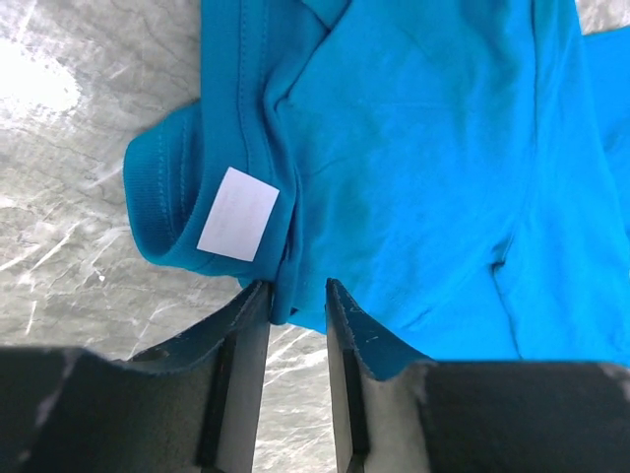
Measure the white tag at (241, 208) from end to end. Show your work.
Physical size ~ 3.2 cm
Edges: (224, 255), (253, 178)
Size in the image = sqrt((253 - 224)**2 + (255 - 178)**2) = 82 px
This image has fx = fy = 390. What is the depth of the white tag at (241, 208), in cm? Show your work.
Depth = focal length * physical size / size in the image = 390 * 3.2 / 82 = 15.2 cm
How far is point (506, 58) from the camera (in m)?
0.154
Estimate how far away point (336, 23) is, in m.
0.129
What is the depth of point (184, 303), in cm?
18.8
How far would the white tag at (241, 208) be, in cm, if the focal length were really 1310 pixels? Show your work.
Depth = focal length * physical size / size in the image = 1310 * 3.2 / 82 = 51.1 cm
